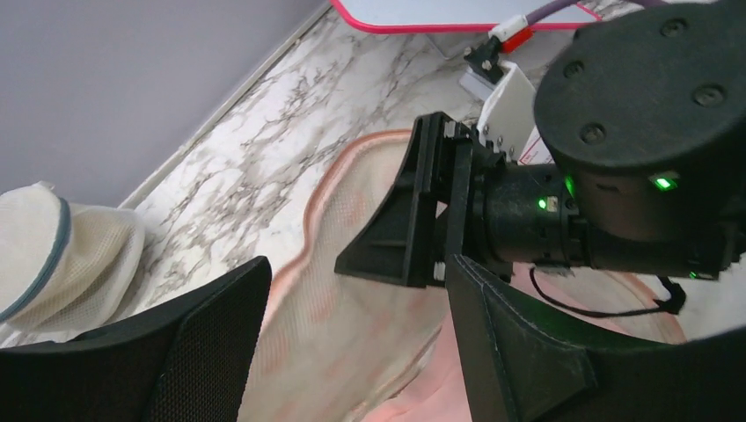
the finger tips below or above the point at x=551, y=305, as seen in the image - above
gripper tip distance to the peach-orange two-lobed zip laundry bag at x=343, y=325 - 9.9 inches
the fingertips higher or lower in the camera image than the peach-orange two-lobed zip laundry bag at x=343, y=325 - higher
